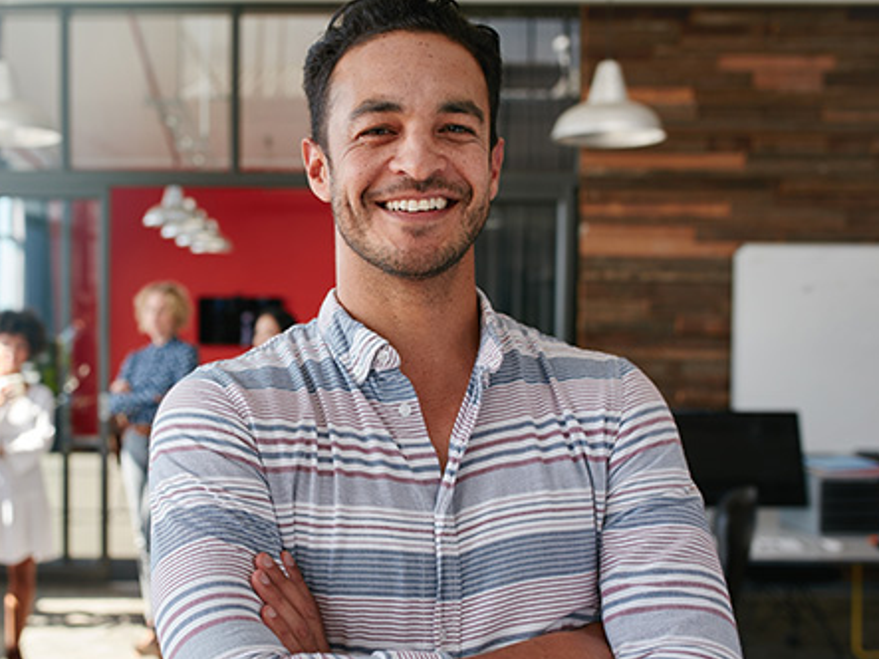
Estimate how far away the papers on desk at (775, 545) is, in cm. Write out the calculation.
Edges: (753, 545), (805, 549)
Physical size ≈ 21.8 cm
Apparent size = √((805 - 753)² + (549 - 545)²) = 52 px
Focal length ≈ 970 px
Depth = focal length · physical size / apparent size = 970 · 21.8 / 52 = 406.7 cm
